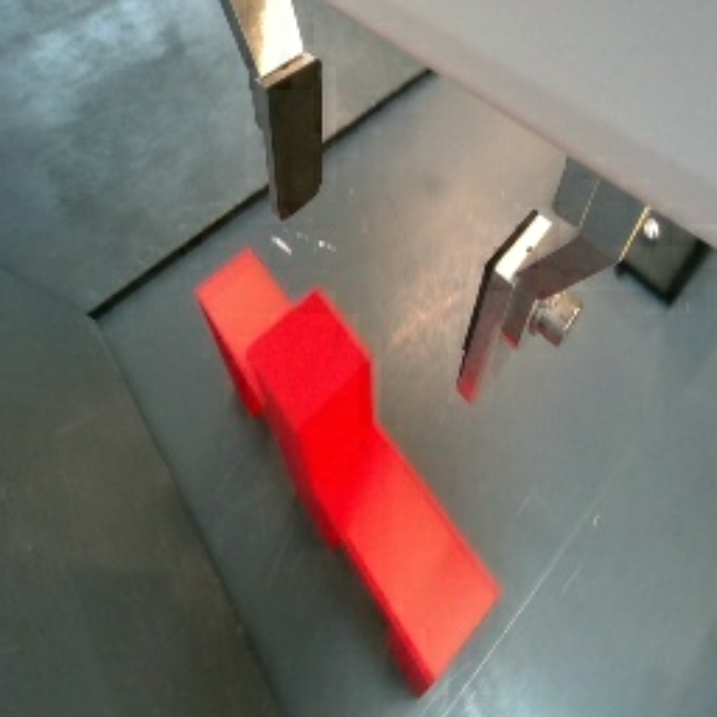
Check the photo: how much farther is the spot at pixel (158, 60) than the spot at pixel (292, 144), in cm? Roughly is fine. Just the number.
13

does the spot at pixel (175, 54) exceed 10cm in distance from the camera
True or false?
True.

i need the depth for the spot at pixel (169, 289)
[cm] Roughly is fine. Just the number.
29

